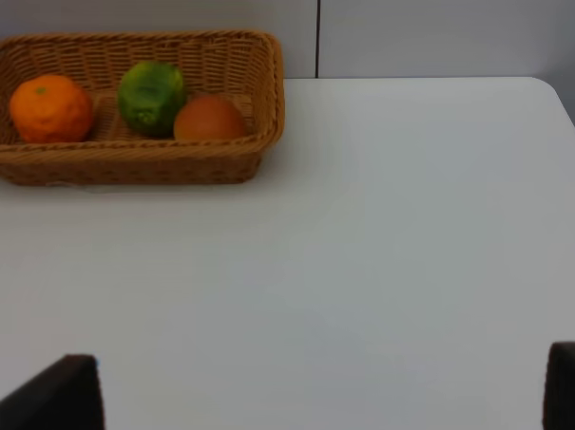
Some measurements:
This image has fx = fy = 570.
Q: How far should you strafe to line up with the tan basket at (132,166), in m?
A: left by 0.157
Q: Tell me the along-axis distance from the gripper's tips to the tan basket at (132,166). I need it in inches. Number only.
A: 16.0
